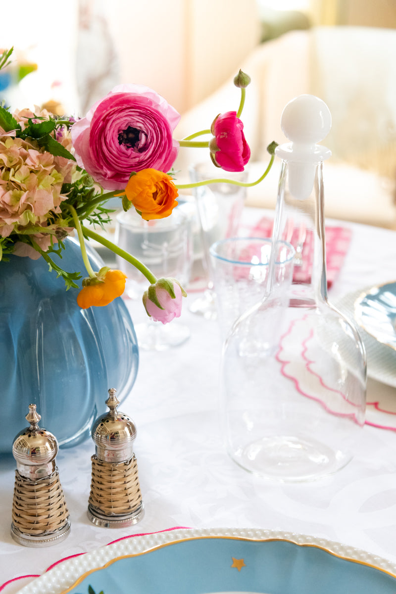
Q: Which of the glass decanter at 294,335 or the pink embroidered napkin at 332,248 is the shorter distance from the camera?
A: glass decanter
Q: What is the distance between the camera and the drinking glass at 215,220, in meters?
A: 0.926
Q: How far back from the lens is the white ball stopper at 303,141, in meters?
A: 0.654
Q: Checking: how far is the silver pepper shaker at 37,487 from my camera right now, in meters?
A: 0.623
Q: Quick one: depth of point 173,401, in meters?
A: 0.786
